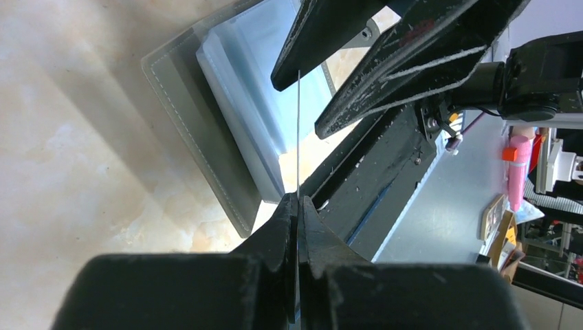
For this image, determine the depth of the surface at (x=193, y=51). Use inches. 6.5 inches
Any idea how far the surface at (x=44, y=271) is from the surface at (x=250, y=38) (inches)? 6.4 inches
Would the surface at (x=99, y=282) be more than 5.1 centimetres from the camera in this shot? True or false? False
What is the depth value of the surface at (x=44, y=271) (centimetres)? 14.0 centimetres
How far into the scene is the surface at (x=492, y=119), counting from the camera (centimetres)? 61.7 centimetres
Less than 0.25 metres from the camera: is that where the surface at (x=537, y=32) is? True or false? False
